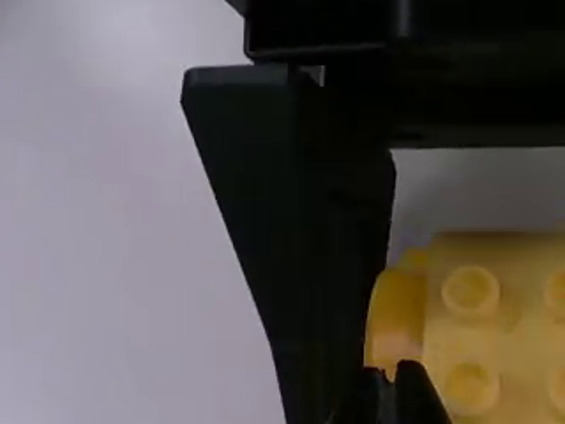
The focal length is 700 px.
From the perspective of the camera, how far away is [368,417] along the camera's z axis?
7.8 cm

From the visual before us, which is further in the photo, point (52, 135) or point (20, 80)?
point (20, 80)

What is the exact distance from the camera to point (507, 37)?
0.090 metres

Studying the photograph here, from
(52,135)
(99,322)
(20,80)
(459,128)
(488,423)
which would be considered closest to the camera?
(488,423)

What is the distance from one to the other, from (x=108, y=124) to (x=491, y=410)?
0.522ft

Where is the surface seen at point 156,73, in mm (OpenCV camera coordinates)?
(-41, -45, 231)

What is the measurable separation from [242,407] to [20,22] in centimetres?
19.0

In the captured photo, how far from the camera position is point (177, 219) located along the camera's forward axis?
191 mm

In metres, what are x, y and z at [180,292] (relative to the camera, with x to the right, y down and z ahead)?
(-0.024, 0.019, 0.176)

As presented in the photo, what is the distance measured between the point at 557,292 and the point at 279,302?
4.3cm

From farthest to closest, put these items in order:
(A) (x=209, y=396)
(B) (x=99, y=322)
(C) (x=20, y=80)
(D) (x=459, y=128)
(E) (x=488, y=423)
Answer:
(C) (x=20, y=80) > (B) (x=99, y=322) > (A) (x=209, y=396) > (D) (x=459, y=128) > (E) (x=488, y=423)

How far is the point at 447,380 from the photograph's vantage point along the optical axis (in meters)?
0.103

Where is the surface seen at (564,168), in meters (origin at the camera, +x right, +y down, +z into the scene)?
(0.069, -0.010, 0.162)

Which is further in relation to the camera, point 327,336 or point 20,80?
point 20,80

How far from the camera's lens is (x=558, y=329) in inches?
3.99

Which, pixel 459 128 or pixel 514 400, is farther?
pixel 459 128

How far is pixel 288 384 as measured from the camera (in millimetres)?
114

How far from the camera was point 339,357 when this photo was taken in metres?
0.115

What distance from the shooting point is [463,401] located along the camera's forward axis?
3.97 inches

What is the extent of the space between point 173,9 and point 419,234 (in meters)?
0.136

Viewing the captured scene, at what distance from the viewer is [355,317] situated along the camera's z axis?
0.390 ft

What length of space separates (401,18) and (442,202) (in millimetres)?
81
